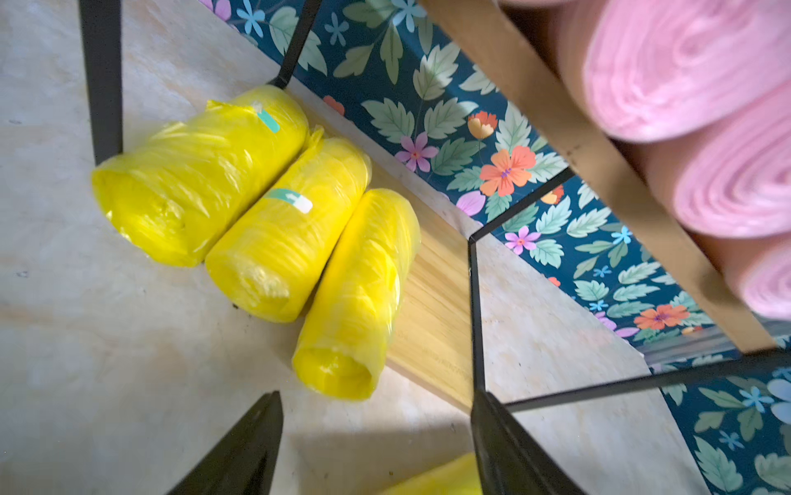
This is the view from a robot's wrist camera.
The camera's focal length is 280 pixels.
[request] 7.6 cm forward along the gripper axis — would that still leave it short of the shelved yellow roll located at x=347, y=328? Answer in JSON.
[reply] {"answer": false}
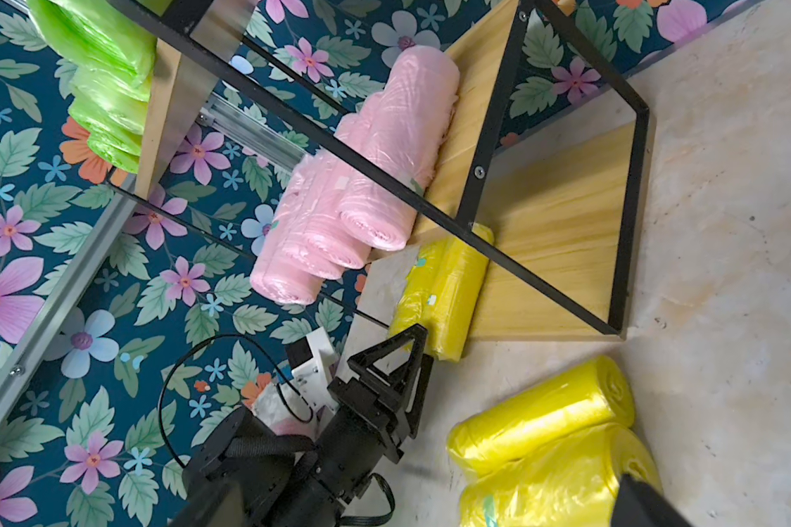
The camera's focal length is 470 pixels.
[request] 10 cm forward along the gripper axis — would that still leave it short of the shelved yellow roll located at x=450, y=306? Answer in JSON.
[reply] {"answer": true}
